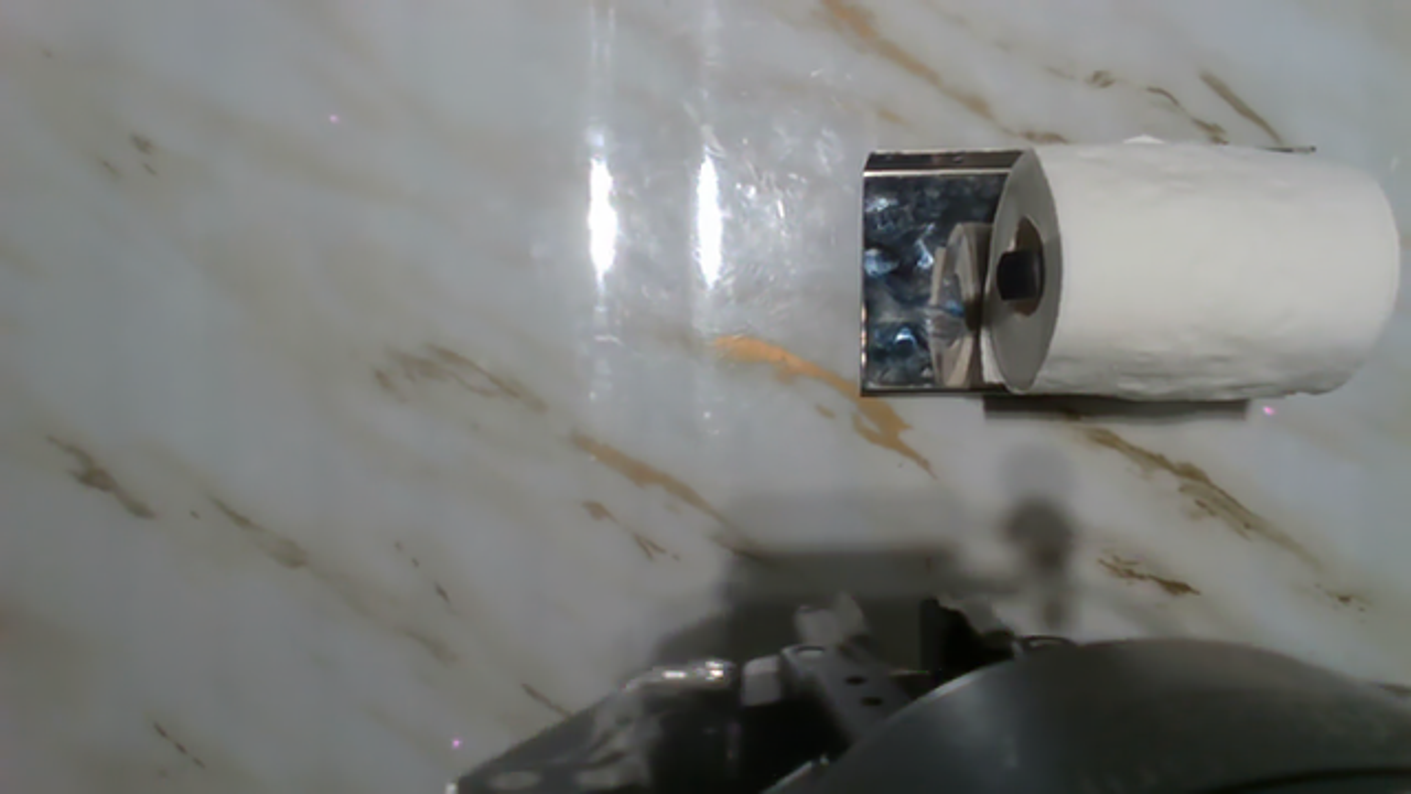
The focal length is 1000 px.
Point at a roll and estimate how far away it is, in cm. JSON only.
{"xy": [1193, 283], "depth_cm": 31.6}
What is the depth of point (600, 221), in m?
0.428
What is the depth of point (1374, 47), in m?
0.423
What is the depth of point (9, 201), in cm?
42.7
